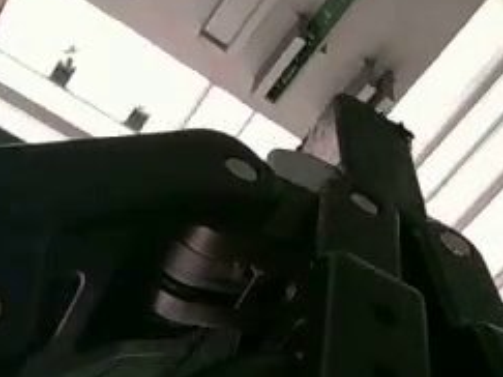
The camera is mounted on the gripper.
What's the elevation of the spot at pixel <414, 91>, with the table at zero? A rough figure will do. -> 0 in.
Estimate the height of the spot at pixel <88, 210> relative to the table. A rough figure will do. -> 11 in.
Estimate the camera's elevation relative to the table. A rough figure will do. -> 14 in.
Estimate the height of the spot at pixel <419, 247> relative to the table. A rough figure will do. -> 10 in.
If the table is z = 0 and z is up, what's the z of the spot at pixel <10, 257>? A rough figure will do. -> 11 in.
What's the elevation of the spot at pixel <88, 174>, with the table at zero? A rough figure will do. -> 10 in.
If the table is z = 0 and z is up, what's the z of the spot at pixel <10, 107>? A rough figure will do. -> 0 in.
